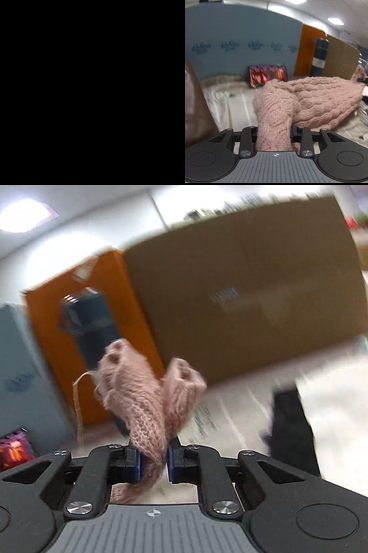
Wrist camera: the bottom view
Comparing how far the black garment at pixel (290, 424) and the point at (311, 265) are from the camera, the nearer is the black garment at pixel (290, 424).
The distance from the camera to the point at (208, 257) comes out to 361 mm.
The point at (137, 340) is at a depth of 397 mm.
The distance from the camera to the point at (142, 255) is 362 mm.
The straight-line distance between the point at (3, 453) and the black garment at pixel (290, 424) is 446 mm.
